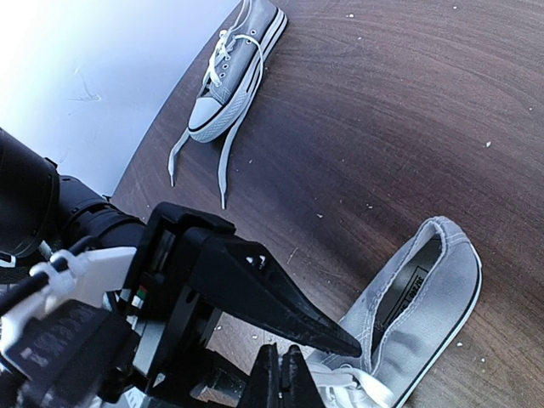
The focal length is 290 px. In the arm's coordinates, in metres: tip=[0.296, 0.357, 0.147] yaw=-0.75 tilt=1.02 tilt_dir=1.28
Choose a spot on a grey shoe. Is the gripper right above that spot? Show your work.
Grey shoe: at (405, 319)
Spot straight below the gripper: (280, 356)
Gap right in the image ≈ 0.028 m
Gap up in the image ≈ 0.011 m
Image right, in the arm's axes = (cos(yaw), sin(yaw)) = (cos(-0.75), sin(-0.75)) = (0.732, -0.682)
Image up, in the arm's axes = (-sin(yaw), cos(yaw)) = (0.682, 0.732)
Move = gap right × image right + gap up × image up = 0.028 × (0.732, -0.682) + 0.011 × (0.682, 0.732) = (0.028, -0.011) m
Goal = tip + move = (0.296, 0.357) + (0.028, -0.011) = (0.324, 0.346) m
Distance to move = √(0.028² + (-0.011)²) = 0.030 m
Lined up (within 0.02 m)? 0.030 ≥ 0.02, so no
